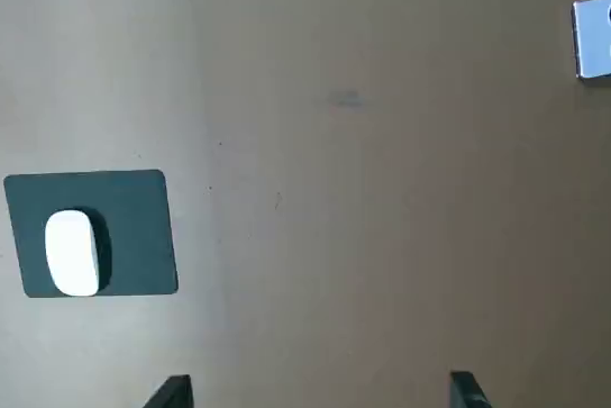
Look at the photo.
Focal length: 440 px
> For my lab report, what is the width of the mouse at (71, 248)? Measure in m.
0.065 metres.
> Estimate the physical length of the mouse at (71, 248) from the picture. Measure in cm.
11.0 centimetres.
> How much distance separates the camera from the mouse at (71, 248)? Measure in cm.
54.5 centimetres.
